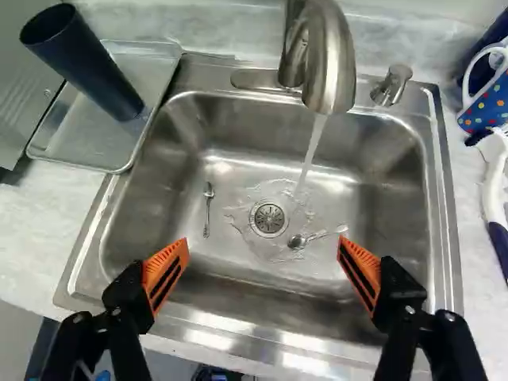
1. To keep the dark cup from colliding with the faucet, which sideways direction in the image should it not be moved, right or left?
right
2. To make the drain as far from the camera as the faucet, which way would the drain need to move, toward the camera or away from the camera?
toward the camera
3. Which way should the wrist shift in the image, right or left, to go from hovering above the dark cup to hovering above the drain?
right
